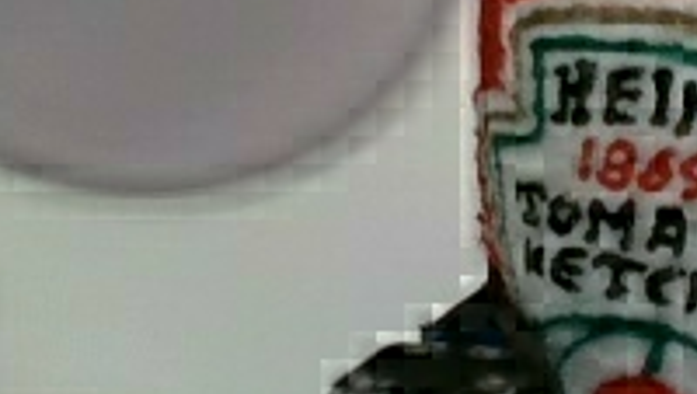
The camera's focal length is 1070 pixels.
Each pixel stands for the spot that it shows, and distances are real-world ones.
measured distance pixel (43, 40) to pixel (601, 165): 370 millimetres.
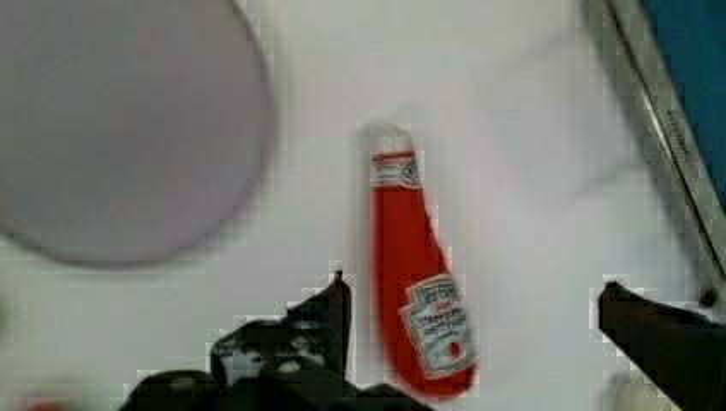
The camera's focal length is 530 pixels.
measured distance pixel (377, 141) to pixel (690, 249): 255 millimetres.
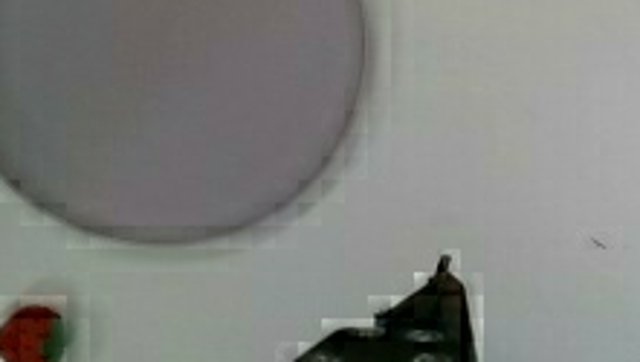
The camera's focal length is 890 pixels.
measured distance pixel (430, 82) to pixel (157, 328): 225 millimetres.
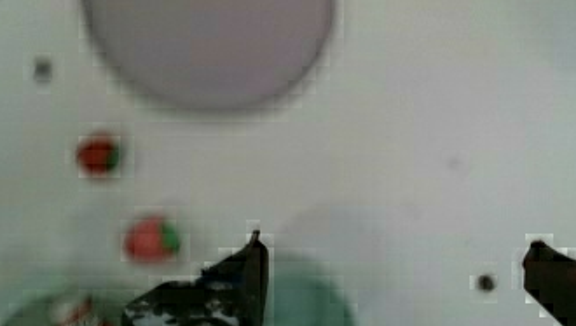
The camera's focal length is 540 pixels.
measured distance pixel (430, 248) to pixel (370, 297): 77 millimetres.
